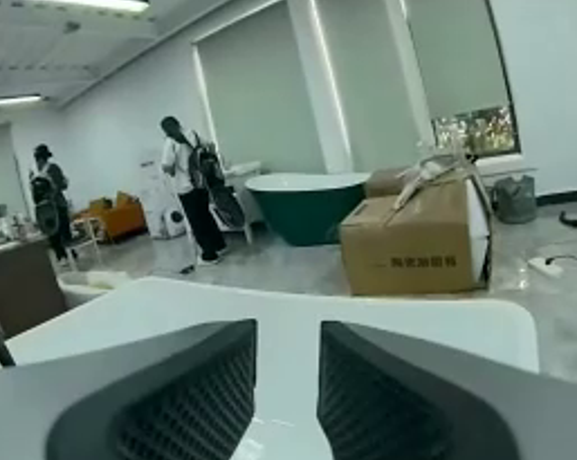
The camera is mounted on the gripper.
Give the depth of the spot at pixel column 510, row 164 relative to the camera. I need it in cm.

256.5

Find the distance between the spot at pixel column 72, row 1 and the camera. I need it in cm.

201.6

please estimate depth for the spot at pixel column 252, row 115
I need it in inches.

144.5

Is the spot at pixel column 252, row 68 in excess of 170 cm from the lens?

Yes.

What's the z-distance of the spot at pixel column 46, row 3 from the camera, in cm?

235.6

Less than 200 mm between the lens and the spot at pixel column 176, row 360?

Yes.

